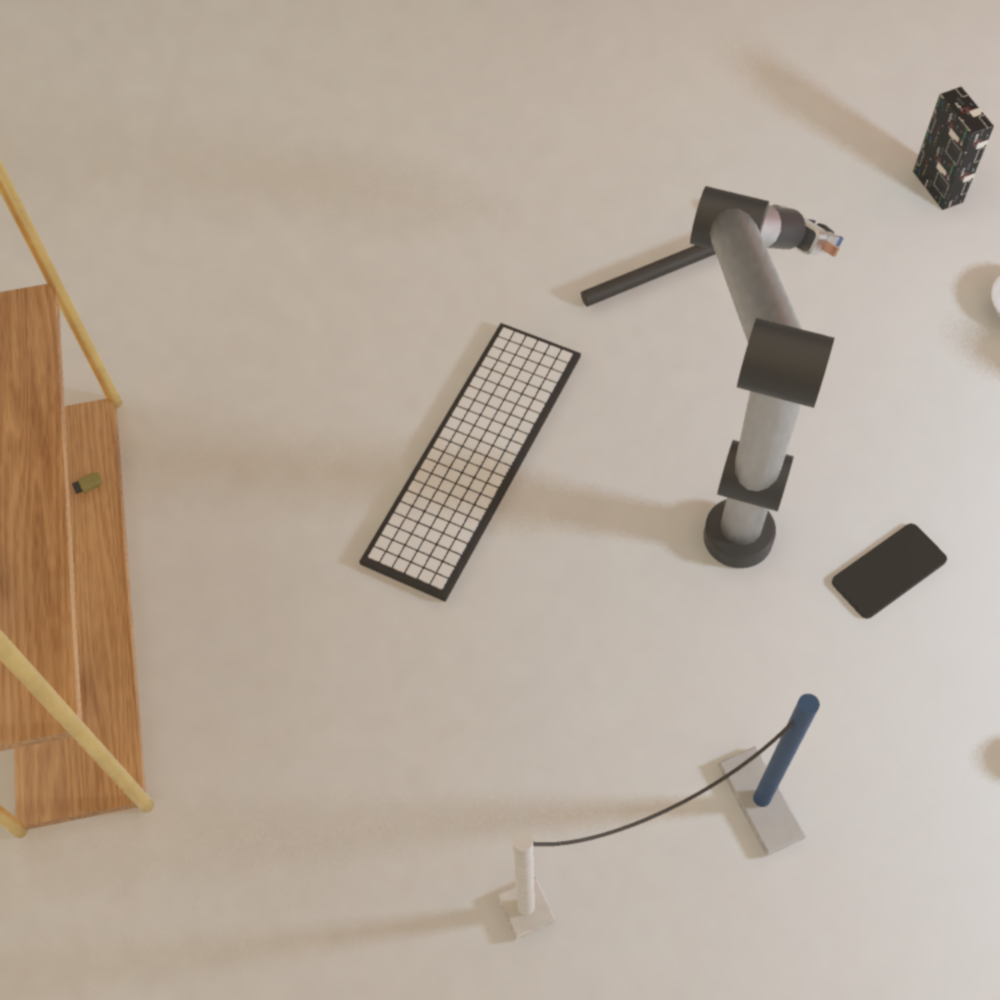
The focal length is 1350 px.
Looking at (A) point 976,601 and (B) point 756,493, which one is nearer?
(B) point 756,493

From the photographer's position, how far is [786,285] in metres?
2.02

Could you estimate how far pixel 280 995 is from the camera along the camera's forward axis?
155.8 cm

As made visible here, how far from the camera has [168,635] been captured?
1779mm

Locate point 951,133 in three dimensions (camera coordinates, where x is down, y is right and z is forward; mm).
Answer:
(-540, 665, 1988)

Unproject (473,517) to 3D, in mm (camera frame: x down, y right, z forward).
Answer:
(24, -36, 1833)

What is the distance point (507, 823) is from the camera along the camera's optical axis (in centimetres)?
164.6

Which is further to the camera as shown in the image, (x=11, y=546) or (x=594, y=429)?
(x=594, y=429)

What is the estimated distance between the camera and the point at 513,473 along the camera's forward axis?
1868mm

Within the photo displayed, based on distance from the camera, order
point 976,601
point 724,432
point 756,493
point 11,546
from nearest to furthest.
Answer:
point 11,546 → point 756,493 → point 976,601 → point 724,432

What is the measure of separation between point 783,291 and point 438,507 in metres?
0.62

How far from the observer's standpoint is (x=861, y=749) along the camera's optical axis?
1.68 m

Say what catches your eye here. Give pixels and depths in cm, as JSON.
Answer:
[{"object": "box", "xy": [952, 147], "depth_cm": 199.9}, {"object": "keyboard", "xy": [470, 462], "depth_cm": 187.6}]

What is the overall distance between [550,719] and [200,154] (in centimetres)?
110.9

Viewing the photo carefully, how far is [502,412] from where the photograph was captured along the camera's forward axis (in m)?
1.91

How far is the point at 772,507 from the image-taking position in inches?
65.19

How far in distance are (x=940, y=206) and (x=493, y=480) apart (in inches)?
33.19

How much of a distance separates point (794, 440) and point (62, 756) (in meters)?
1.06
